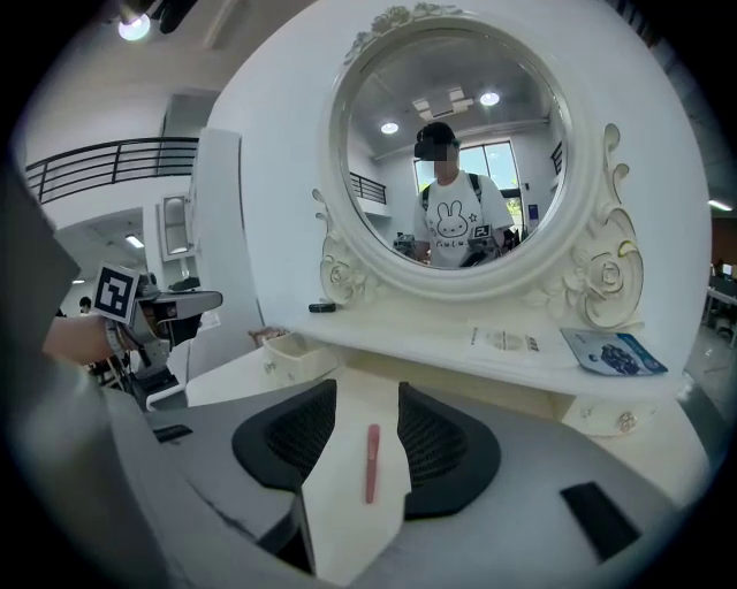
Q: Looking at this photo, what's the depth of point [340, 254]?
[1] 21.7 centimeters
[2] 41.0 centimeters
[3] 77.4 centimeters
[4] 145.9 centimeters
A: 2
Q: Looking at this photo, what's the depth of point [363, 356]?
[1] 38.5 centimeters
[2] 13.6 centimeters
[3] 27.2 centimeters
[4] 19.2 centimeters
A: 1
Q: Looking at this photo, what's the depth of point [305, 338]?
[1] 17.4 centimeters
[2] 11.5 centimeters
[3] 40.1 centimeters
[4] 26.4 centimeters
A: 3
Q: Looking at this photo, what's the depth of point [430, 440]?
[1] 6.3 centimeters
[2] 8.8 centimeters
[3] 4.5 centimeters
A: 1
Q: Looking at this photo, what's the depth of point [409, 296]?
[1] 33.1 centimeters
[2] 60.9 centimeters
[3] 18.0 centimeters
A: 1
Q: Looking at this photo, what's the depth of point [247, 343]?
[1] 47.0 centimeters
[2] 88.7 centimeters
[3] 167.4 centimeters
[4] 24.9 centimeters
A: 2
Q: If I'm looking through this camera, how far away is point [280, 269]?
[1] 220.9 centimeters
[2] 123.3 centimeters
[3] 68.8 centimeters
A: 3
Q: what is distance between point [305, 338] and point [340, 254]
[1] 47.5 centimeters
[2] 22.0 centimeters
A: 2
